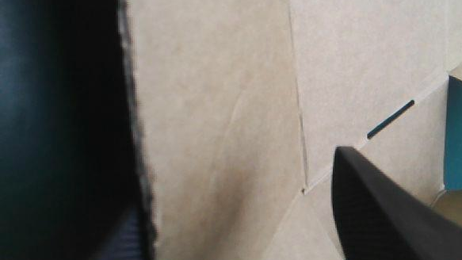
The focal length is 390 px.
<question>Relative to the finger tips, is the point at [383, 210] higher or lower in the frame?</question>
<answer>In the frame, the point at [383, 210] appears lower than the finger tips.</answer>
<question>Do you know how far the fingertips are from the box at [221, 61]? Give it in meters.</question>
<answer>About 0.04 meters from the box at [221, 61].</answer>
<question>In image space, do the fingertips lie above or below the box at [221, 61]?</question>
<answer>The fingertips appear below the box at [221, 61] in the image.</answer>
